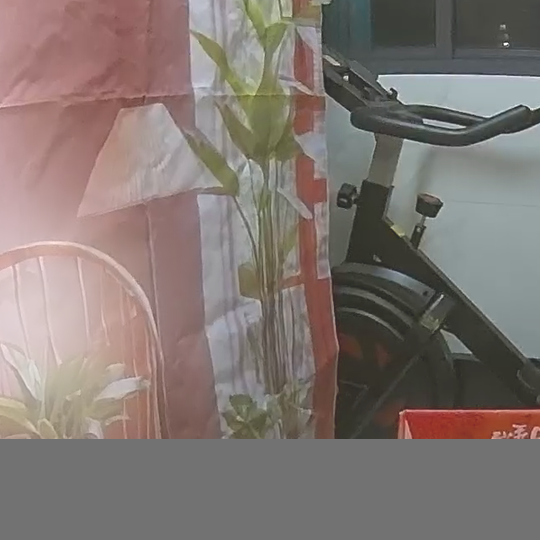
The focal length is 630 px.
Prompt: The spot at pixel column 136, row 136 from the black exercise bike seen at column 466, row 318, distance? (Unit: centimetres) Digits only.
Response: 81

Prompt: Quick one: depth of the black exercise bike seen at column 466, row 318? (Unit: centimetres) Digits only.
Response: 126

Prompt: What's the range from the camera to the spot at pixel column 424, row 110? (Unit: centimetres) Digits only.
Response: 139

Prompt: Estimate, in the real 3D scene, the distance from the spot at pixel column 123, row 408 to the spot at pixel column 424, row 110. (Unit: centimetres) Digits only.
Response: 95

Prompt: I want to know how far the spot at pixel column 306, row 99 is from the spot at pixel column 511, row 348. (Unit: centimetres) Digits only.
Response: 66

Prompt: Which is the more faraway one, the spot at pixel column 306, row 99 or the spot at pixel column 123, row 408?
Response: spot at pixel column 306, row 99

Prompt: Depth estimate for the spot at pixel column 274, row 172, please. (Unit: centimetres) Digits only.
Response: 107

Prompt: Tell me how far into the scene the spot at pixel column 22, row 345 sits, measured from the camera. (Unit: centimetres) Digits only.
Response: 63

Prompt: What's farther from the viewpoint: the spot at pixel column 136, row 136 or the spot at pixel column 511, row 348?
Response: spot at pixel column 511, row 348

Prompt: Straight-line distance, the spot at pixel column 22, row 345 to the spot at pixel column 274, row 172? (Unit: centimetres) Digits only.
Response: 56

